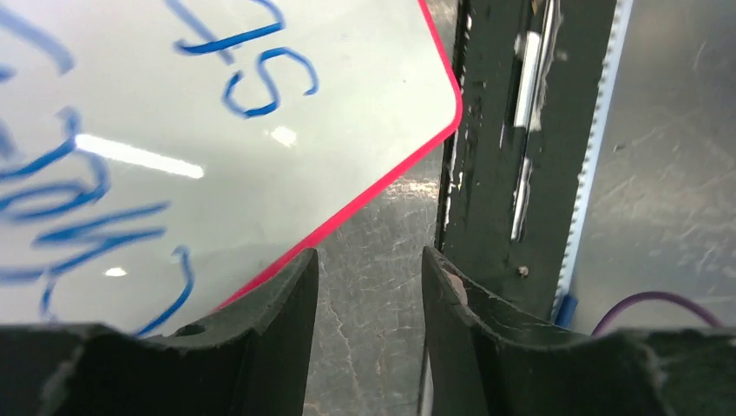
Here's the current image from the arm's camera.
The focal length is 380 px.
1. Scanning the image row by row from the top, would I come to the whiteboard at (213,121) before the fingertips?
yes
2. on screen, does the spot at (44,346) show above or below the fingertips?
below
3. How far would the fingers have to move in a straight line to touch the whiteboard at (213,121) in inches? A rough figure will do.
3 in
